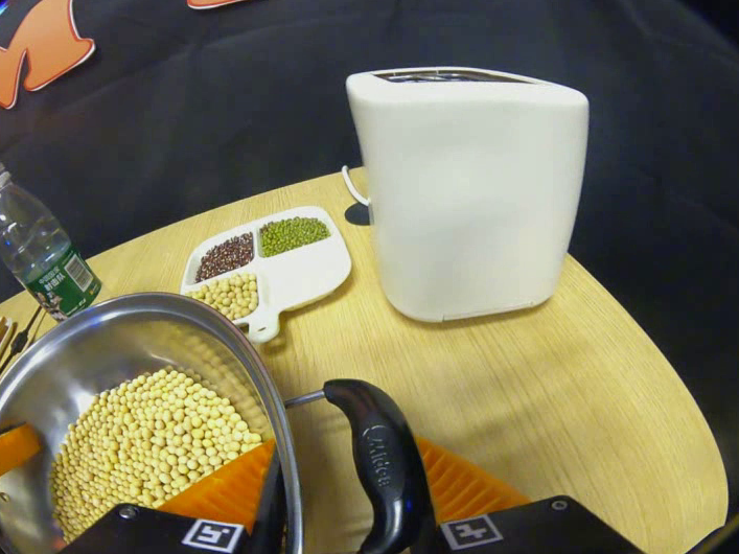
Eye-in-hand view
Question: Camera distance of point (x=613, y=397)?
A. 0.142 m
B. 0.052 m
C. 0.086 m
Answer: A

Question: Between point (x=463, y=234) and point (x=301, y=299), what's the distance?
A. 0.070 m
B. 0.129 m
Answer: B

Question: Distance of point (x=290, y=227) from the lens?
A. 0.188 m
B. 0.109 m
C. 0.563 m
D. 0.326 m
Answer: D

